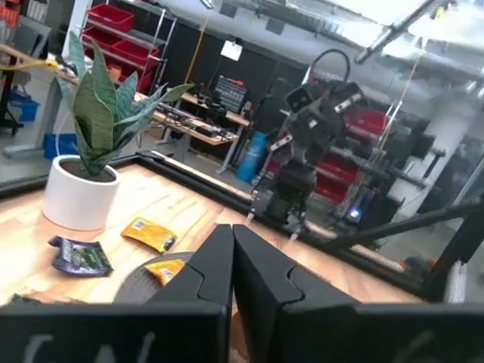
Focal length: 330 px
> Would a gripper nudging the white plant pot at (78, 198) straight to the image's closest side edge push it left or right?
A: right B: left
B
> If the photo were rotated 360 degrees, which side would the white plant pot at (78, 198) end up on, right or left?
A: left B: right
A
> Seen from the camera, to align the gripper with the yellow sachet at (143, 230), should I move the yellow sachet at (143, 230) left or right?
A: left B: right
B
> With the camera's leftward direction counted as positive, is the sideways correction the gripper needs to line up with the yellow sachet at (143, 230) positive or negative?
A: negative B: positive
B
